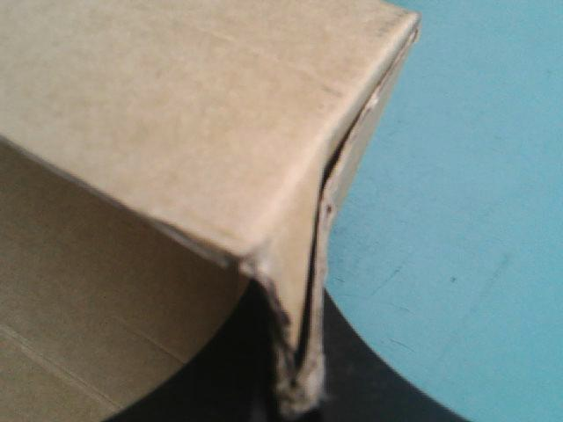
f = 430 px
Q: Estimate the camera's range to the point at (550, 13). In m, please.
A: 0.342 m.
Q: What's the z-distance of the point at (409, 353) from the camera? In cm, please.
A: 28.3 cm.
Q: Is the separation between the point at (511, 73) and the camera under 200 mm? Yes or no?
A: No.
